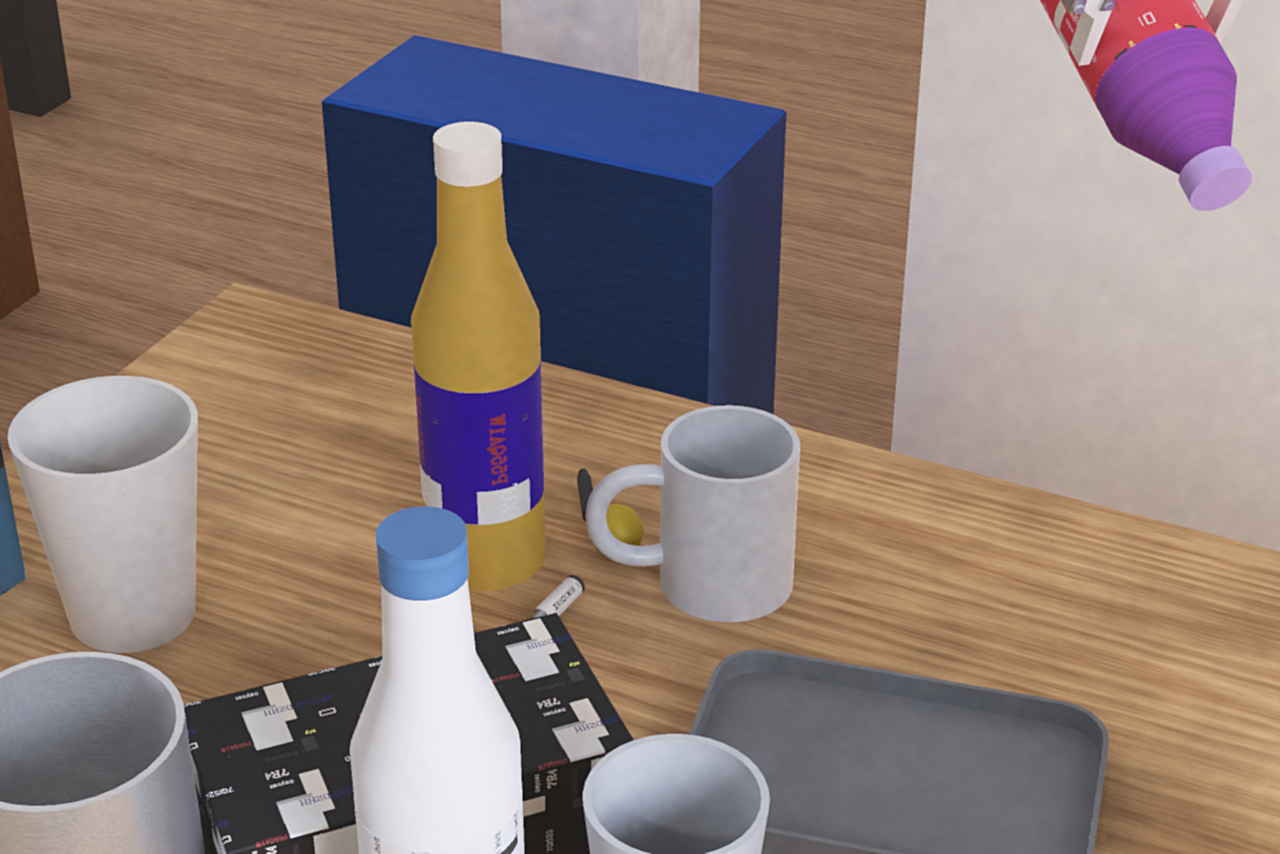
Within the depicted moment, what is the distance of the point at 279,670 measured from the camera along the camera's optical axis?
1025 mm

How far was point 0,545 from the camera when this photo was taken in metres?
1.060

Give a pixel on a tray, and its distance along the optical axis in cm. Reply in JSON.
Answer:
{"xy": [906, 759], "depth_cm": 97.0}

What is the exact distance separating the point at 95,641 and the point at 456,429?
19.8cm

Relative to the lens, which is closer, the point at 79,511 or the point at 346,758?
the point at 346,758

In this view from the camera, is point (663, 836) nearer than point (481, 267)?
Yes

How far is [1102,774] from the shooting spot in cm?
94.5

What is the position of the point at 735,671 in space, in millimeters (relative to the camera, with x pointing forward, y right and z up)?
(1016, 44, -113)

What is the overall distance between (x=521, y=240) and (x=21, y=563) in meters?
1.322

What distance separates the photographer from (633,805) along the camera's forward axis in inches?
32.68

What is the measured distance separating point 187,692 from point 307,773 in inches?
6.22

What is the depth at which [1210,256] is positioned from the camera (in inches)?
89.30

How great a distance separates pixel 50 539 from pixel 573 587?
24.6cm

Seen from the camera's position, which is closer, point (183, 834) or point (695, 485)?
point (183, 834)

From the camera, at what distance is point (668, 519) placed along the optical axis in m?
1.045

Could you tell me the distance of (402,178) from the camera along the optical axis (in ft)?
7.834

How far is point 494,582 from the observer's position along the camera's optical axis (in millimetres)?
1075

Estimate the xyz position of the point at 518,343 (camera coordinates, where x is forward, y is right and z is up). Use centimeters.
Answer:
(100.9, -5.6, 3.8)
